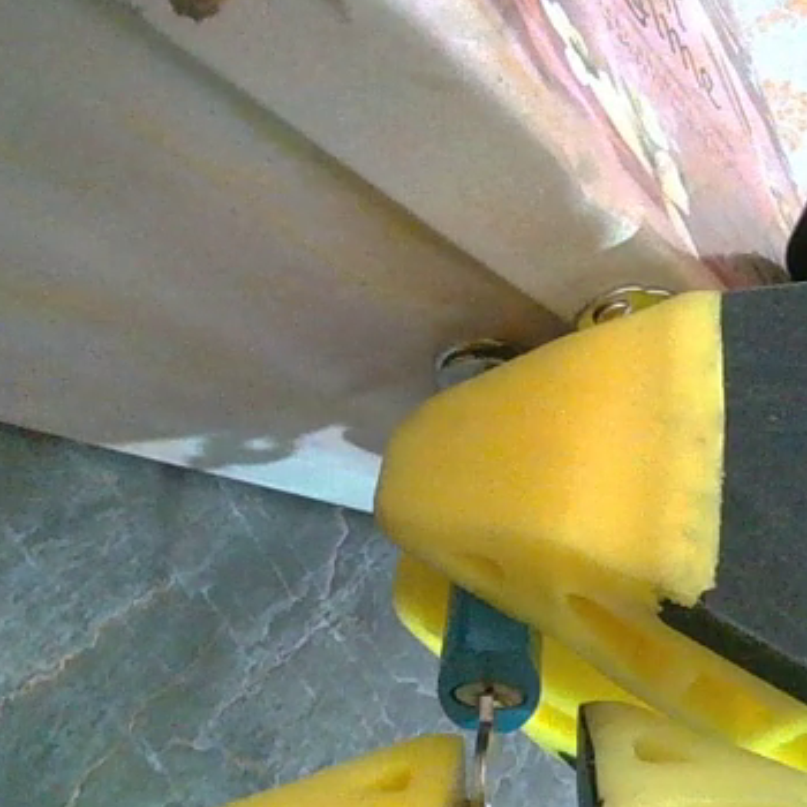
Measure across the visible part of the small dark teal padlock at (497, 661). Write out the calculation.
Real size ≈ 1.0 cm
Edges: (440, 654), (539, 667)
Apparent size = √((539 - 440)² + (667 - 654)²) = 100 px
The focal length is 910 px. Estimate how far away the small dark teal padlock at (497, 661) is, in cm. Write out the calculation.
Depth = focal length · real size / apparent size = 910 · 1.0 / 100 = 9.1 cm
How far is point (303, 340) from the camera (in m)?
0.11
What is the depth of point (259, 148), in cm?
8.0
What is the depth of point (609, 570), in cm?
8.1
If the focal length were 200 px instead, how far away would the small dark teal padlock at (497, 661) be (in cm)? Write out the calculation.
Depth = focal length · real size / apparent size = 200 · 1.0 / 100 = 2.0 cm
